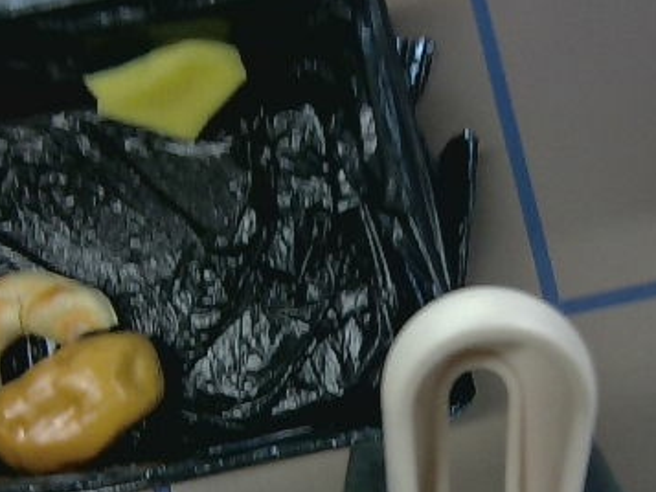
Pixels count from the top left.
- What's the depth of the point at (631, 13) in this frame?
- 524 mm.
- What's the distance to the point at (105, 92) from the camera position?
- The depth is 510 mm.
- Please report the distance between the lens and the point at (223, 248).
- About 503 mm.
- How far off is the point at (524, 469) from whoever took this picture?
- Estimated at 131 mm.
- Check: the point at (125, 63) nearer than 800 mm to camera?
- yes
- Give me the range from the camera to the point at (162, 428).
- It's 478 mm away.
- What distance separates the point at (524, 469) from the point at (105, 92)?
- The distance is about 429 mm.
